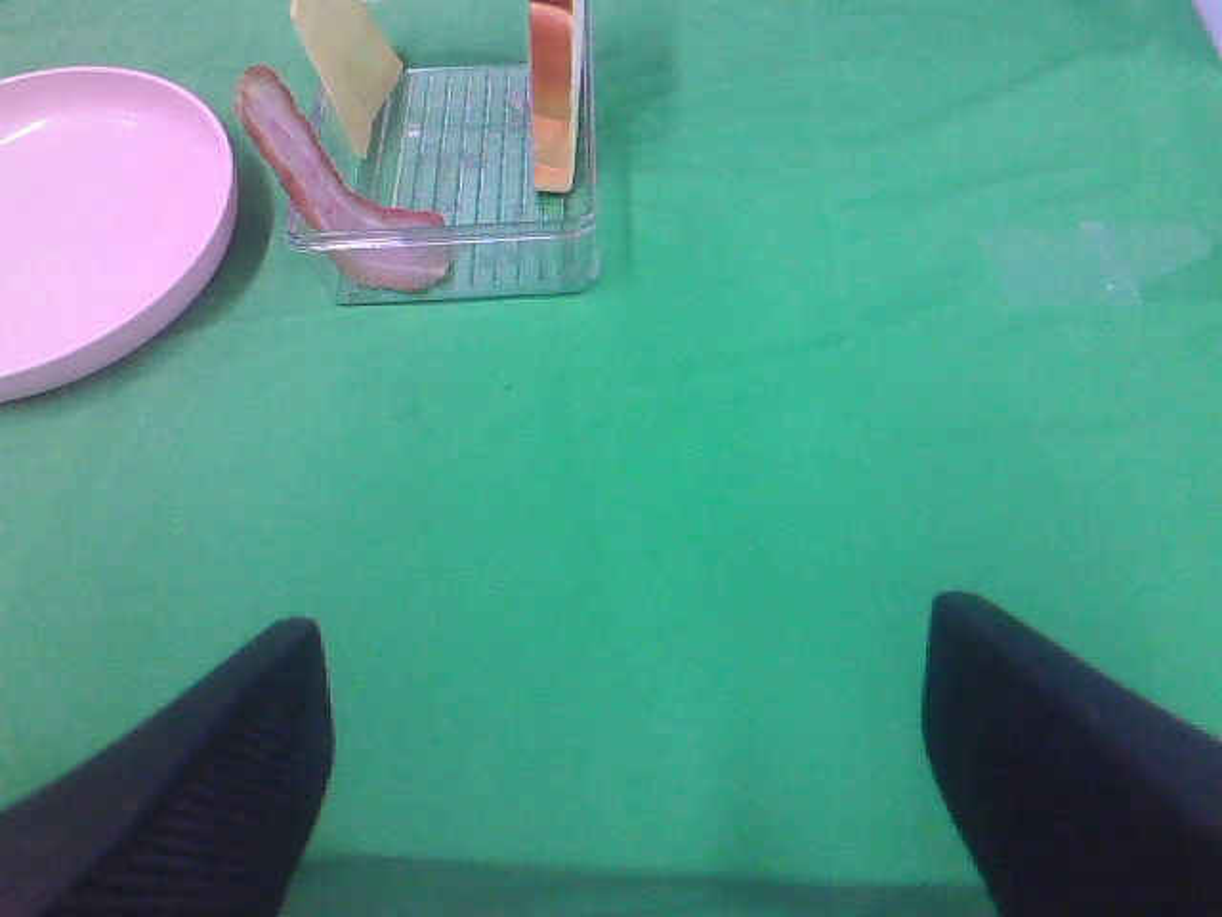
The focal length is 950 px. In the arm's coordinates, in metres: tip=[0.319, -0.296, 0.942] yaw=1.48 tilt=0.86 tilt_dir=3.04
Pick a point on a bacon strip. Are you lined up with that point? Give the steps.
Bacon strip: at (264, 106)
Where the gripper would land, going straight down: (592, 839)
Error right in the picture ≈ -0.131 m
Error up in the picture ≈ 0.265 m
Picture right, in the arm's axes = (cos(yaw), sin(yaw)) = (cos(1.48), sin(1.48)) = (0.091, 0.996)
Picture up, in the arm's axes = (-sin(yaw), cos(yaw)) = (-0.996, 0.091)
Move = error right × picture right + error up × picture up = -0.131 × (0.091, 0.996) + 0.265 × (-0.996, 0.091) = (-0.276, -0.106) m
Goal = tip + move = (0.319, -0.296) + (-0.276, -0.106) = (0.043, -0.402) m
Length of the move = √((-0.276)² + (-0.106)²) = 0.296 m
Lined up (within 0.02 m)? 0.296 ≥ 0.02, so no
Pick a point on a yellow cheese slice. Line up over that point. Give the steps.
Yellow cheese slice: at (358, 67)
Where the gripper would land, going straight down: (592, 839)
Error right in the picture ≈ -0.117 m
Error up in the picture ≈ 0.356 m
Picture right, in the arm's axes = (cos(yaw), sin(yaw)) = (cos(1.48), sin(1.48)) = (0.091, 0.996)
Picture up, in the arm's axes = (-sin(yaw), cos(yaw)) = (-0.996, 0.091)
Move = error right × picture right + error up × picture up = -0.117 × (0.091, 0.996) + 0.356 × (-0.996, 0.091) = (-0.365, -0.084) m
Goal = tip + move = (0.319, -0.296) + (-0.365, -0.084) = (-0.046, -0.380) m
Length of the move = √((-0.365)² + (-0.084)²) = 0.375 m
Lined up before the move (within 0.02 m)? 0.375 ≥ 0.02, so no
